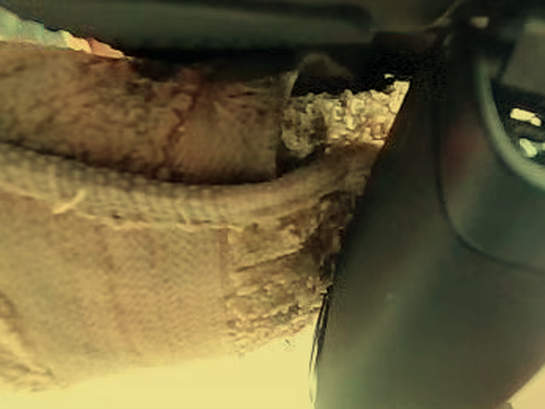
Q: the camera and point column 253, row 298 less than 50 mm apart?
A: no
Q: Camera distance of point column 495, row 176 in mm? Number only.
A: 53
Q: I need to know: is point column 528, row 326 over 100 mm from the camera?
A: no
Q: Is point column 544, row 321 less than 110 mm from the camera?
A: yes
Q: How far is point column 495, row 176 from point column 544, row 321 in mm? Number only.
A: 27
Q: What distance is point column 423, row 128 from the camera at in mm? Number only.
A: 62
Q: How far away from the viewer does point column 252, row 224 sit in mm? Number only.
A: 72
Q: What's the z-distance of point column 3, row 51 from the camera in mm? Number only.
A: 77
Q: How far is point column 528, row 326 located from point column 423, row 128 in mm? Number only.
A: 33
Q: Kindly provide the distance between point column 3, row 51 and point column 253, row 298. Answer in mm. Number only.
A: 55
